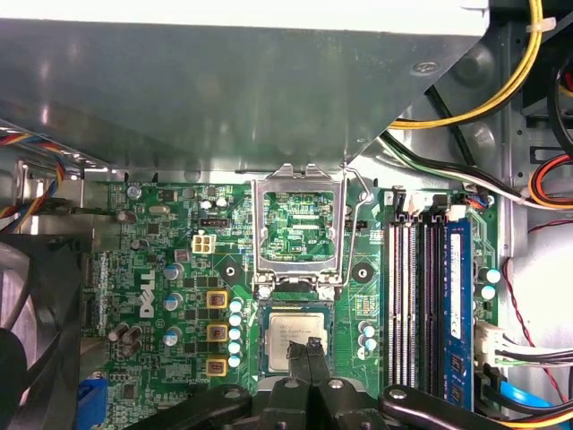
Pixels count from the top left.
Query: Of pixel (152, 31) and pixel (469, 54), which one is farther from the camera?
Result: Pixel (469, 54).
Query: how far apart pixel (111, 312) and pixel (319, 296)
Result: 117mm.
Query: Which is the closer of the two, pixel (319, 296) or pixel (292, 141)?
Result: Pixel (292, 141).
